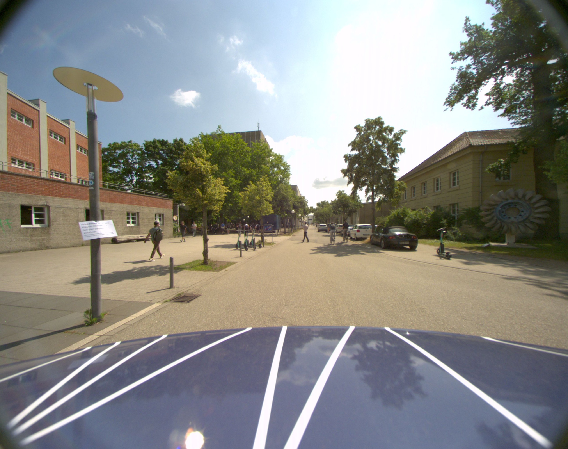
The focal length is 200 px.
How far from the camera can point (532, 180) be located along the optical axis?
53.6 ft

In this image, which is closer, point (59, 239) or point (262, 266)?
point (262, 266)

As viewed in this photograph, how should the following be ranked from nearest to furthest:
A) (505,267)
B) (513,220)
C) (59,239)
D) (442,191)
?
(505,267)
(513,220)
(59,239)
(442,191)

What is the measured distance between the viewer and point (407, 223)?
18.8 metres

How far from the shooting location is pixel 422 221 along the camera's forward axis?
59.0ft

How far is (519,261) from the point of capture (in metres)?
8.00

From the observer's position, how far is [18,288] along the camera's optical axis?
526cm

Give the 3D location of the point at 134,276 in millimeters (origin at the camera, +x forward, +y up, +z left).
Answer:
(6513, -1630, 4932)

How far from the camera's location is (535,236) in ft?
47.9

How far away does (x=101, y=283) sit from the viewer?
572 centimetres

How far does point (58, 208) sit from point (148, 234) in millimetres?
8454

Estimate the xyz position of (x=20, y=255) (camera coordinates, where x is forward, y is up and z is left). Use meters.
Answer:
(10.03, -1.46, 13.30)

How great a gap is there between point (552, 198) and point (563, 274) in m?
13.6

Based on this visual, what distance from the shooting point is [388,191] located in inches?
566

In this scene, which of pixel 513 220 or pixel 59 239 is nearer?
pixel 513 220

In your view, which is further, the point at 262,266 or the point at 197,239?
the point at 197,239

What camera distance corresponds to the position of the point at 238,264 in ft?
28.1

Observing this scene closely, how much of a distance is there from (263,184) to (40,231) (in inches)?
526

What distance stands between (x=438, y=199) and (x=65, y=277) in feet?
93.5

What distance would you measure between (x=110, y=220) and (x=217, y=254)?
1000 cm

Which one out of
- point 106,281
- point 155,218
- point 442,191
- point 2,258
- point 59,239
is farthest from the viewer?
point 442,191

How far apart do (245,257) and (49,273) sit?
22.6ft

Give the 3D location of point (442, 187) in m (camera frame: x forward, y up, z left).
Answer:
(21.02, 4.08, -16.54)
